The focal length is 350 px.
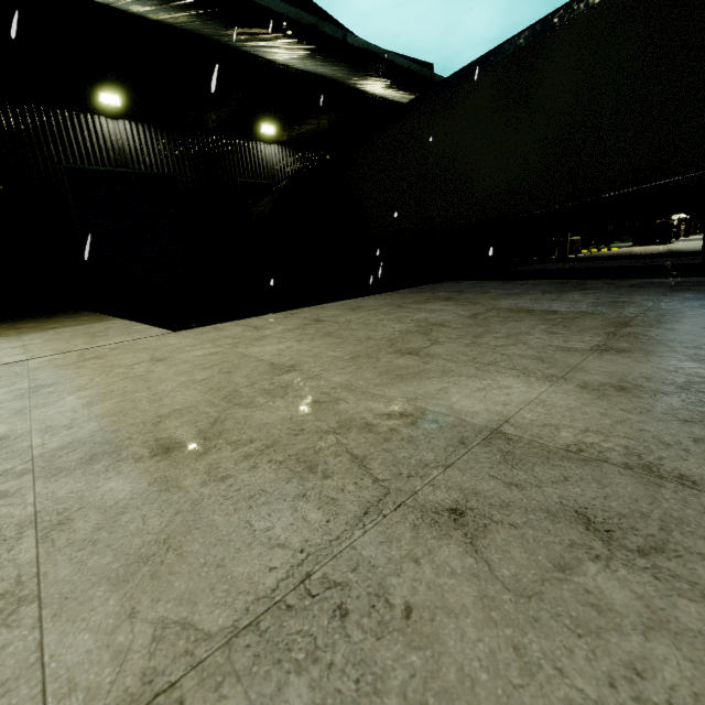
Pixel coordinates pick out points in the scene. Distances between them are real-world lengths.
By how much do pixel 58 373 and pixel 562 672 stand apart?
10.6ft

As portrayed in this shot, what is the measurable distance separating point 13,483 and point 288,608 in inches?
45.2

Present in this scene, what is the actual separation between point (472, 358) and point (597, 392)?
2.31 ft

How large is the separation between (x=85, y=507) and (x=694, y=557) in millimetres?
1500

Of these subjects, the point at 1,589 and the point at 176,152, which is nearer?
the point at 1,589

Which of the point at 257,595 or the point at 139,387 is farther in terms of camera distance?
the point at 139,387

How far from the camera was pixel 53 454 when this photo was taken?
4.49 ft

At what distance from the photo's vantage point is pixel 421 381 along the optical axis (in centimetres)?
180

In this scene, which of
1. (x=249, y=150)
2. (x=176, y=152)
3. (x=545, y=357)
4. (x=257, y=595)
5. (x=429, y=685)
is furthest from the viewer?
(x=249, y=150)

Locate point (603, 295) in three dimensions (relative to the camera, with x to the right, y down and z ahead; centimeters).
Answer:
(279, -63, 392)

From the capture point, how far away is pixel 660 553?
72 cm

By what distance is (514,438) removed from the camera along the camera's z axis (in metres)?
1.19

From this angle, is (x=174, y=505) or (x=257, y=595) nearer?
(x=257, y=595)

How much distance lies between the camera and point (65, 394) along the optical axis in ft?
6.86

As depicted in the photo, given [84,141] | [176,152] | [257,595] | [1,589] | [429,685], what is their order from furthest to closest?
[176,152] > [84,141] > [1,589] > [257,595] > [429,685]

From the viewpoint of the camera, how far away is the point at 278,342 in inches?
119

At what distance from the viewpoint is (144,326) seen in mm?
4594

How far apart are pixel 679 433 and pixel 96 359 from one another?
3.69 m

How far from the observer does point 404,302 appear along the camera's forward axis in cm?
480

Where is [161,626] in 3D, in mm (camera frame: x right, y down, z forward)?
(-358, 513, 661)

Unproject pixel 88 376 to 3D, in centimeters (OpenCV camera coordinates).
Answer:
(-184, 17, 246)

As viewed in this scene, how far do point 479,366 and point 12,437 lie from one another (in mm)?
2259

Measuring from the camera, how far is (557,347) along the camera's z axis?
2.17 meters
